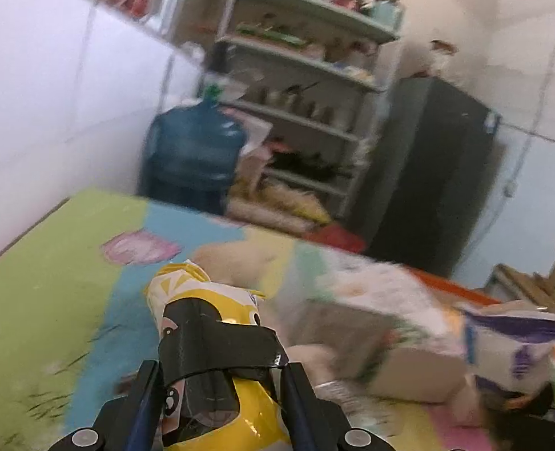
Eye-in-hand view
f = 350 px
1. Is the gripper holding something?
Yes, the gripper is holding a yellow and white packet.
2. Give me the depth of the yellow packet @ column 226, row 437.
About 0.08 meters
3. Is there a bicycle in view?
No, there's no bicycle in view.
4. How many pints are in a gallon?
Eight pints.
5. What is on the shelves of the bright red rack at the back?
The rack isn't red; it's a pale grey-green, with assorted items on it.
